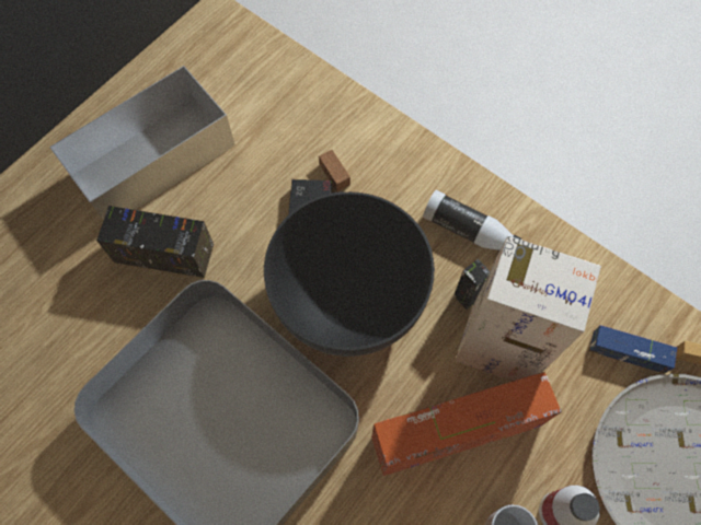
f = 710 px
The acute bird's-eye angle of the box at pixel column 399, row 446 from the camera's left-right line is 17 degrees.
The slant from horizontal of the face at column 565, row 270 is 0 degrees.
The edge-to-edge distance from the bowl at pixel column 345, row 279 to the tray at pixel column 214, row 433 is 0.5 inches.
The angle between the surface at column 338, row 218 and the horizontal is 69 degrees.
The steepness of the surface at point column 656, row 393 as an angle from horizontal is 21 degrees.
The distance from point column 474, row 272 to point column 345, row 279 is 7.8 inches.
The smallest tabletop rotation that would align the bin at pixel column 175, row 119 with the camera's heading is 52 degrees.
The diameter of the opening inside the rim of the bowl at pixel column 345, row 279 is 8.4 inches.
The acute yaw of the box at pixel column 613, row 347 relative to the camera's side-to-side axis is 18 degrees.
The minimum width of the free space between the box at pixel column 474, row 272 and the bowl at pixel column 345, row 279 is 1.6 inches.
